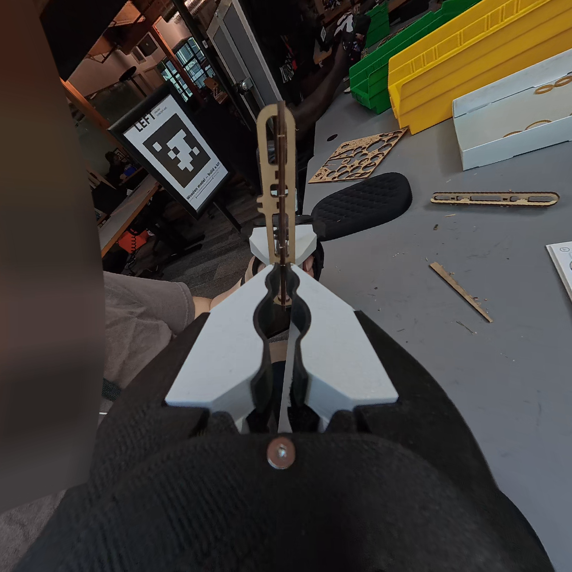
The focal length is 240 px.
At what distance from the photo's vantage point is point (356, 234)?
0.414 m

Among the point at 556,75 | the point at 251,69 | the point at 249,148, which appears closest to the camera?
the point at 556,75

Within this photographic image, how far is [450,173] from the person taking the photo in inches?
15.15

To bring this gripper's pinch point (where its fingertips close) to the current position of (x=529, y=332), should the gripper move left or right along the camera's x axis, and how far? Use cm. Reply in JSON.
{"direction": "right", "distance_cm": 22.1}

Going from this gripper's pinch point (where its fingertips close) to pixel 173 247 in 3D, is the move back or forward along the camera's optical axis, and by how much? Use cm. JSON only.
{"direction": "forward", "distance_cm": 251.4}

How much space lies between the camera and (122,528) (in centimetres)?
4.1

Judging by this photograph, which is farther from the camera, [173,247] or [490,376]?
[173,247]

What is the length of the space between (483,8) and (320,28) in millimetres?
1000

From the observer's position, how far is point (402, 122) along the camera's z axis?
48.5cm

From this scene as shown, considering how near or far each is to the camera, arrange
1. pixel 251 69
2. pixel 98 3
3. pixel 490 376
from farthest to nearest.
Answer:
pixel 98 3, pixel 251 69, pixel 490 376

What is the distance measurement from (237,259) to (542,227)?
1958 mm

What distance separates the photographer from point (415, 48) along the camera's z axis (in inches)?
21.03

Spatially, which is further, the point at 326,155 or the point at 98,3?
the point at 98,3

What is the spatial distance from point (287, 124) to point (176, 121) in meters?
0.815

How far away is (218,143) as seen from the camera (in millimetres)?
1139

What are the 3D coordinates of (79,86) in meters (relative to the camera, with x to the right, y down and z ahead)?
(-3.955, -3.824, 4.594)

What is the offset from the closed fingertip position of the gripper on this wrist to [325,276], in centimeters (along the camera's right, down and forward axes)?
(6.7, -0.3, 23.9)

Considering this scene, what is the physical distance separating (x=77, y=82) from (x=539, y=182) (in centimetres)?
713.0

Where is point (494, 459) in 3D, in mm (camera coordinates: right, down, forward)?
(158, 132, 182)

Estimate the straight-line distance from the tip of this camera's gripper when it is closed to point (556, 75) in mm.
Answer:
587

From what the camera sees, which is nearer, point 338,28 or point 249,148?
point 338,28

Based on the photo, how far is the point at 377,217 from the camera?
1.280ft

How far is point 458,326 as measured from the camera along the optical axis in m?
0.248

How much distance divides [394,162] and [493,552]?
55.9cm

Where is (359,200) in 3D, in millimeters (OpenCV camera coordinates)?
(132, -153, 431)

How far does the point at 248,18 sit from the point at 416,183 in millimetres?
543

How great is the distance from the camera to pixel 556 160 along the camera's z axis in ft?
0.991
